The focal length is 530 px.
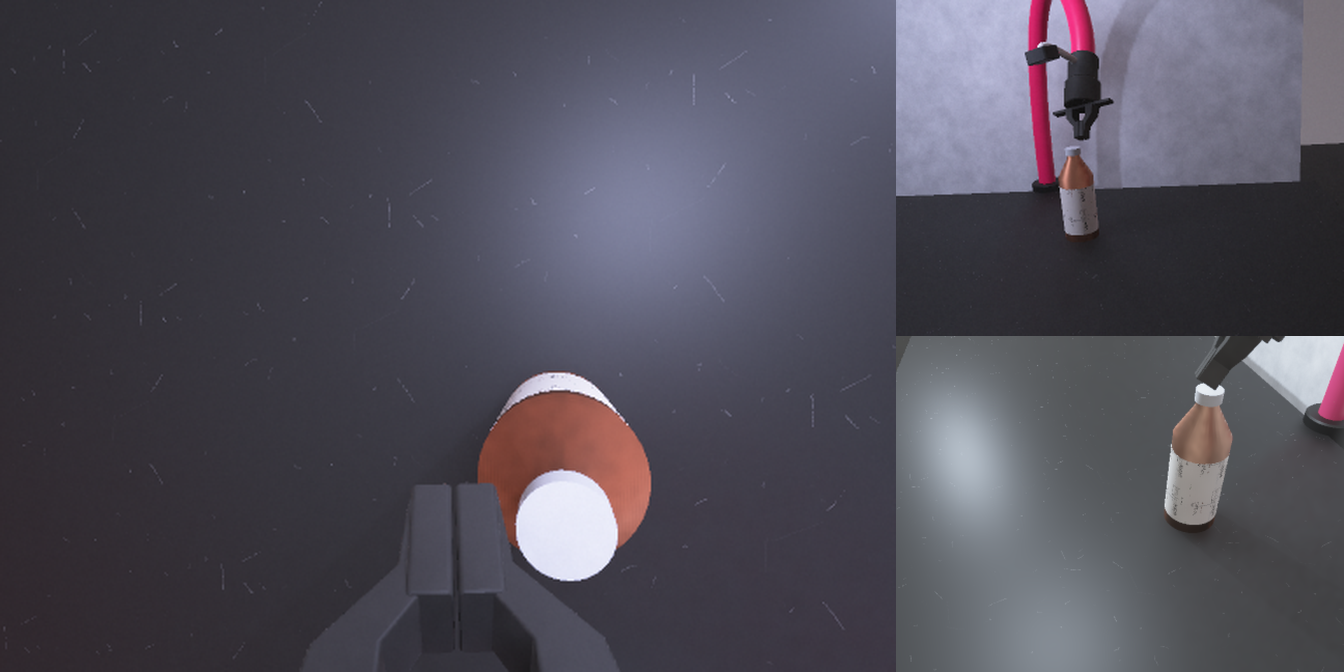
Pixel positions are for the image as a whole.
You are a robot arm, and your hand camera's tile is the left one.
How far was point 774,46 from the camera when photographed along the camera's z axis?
1.029 ft

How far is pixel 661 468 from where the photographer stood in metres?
0.33

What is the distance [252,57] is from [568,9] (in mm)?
219

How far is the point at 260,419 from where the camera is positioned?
379 millimetres

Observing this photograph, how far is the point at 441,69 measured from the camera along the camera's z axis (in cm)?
35.1

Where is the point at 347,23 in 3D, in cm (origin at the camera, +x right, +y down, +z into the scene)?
(-6.9, -21.4, 36.3)

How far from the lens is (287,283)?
0.37 m

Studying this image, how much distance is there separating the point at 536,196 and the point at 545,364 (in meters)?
0.11

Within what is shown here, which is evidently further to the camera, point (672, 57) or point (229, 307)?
point (229, 307)

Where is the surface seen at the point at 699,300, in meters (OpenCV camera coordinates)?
(0.153, -0.022, 0.323)

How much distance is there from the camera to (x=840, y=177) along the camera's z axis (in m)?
0.31

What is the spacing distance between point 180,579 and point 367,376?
211 mm

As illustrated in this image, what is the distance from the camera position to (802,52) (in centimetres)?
31.1

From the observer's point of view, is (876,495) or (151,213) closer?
(876,495)

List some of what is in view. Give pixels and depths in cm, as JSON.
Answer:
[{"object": "bottle", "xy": [565, 501], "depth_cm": 15.9}]

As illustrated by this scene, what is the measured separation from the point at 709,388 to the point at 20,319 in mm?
507

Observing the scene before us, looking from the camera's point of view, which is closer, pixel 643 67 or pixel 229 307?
pixel 643 67

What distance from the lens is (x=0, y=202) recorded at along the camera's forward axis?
1.376ft
